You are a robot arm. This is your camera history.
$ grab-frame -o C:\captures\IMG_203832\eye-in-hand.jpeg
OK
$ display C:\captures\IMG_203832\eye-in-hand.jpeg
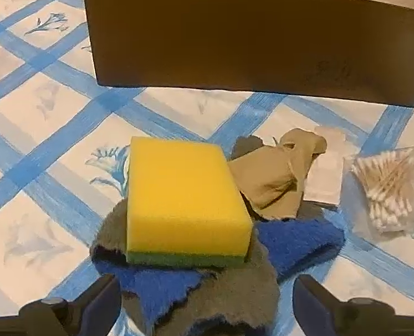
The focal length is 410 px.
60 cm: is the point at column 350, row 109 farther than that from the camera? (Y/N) N
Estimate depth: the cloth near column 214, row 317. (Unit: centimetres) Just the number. 20.6
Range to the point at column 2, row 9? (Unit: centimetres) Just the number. 50.6
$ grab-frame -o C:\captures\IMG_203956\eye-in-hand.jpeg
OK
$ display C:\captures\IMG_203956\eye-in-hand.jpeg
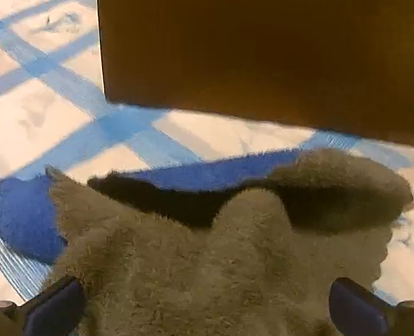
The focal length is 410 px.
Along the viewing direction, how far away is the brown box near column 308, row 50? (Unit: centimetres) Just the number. 24.9
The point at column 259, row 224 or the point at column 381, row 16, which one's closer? point at column 259, row 224
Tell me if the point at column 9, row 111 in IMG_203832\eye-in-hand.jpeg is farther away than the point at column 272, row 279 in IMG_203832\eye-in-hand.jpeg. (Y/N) Y
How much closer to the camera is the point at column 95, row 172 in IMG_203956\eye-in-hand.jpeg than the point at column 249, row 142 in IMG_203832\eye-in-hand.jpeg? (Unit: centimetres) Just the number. 10.6
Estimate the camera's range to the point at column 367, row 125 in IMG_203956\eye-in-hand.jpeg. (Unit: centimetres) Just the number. 28.3
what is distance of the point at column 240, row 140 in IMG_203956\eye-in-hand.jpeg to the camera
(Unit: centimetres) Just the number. 28.2
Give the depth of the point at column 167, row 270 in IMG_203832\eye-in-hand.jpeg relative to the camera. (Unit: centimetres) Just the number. 23.7
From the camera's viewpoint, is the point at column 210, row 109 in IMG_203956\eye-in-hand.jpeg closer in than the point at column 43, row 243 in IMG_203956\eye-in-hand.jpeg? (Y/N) N
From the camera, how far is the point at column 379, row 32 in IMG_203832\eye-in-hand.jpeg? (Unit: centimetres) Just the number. 34.1
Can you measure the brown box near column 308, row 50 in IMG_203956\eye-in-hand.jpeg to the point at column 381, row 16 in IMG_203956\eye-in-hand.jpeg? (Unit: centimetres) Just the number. 5.2
